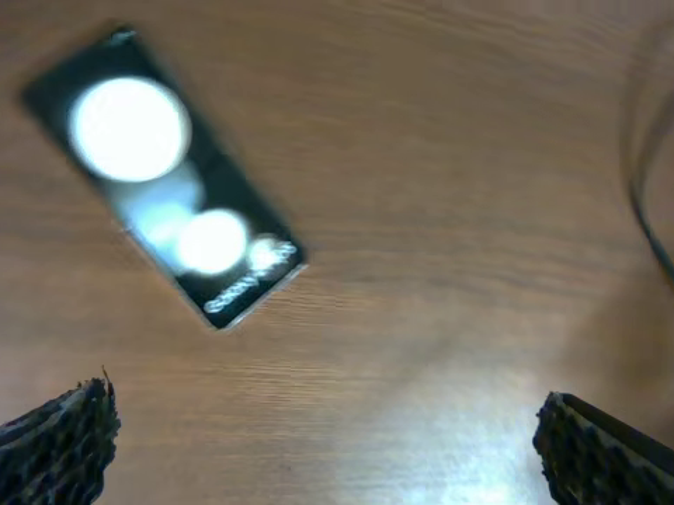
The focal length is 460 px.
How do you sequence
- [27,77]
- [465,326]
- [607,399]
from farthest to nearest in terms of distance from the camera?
[607,399] > [465,326] > [27,77]

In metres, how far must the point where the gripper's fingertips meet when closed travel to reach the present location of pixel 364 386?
0.203

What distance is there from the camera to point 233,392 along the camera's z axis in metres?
0.269

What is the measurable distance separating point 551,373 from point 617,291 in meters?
0.083

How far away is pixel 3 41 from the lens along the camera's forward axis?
0.771ft

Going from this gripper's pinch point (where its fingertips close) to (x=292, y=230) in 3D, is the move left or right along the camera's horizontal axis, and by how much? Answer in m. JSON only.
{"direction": "left", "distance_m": 0.026}

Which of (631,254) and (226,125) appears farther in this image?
(631,254)

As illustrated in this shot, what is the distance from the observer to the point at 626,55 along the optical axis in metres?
0.341

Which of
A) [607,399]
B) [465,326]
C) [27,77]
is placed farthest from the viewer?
[607,399]

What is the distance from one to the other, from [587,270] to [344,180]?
195 millimetres

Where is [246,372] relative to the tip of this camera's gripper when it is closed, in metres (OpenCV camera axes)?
(-0.053, 0.038, 0.176)

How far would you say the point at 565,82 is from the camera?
32.7 cm

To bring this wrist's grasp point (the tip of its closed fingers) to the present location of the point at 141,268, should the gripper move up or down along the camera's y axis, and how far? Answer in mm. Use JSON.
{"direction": "up", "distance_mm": 25}

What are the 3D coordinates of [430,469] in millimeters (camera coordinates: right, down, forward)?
(62, 145, 304)

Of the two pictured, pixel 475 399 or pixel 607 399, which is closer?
pixel 475 399

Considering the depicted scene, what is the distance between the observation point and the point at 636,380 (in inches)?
13.74

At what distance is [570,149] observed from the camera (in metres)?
0.329

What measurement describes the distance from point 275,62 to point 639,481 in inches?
10.45

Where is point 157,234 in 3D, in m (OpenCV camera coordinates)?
(-0.099, -0.010, 0.252)

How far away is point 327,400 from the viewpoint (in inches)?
11.20

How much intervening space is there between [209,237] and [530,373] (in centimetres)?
23.9

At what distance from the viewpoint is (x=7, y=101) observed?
0.236 meters

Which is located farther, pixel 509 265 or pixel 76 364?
pixel 509 265

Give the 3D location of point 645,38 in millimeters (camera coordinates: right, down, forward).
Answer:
(235, -164, 345)

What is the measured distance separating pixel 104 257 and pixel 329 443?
17.4cm

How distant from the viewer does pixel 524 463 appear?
324 millimetres

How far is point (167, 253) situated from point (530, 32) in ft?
0.933
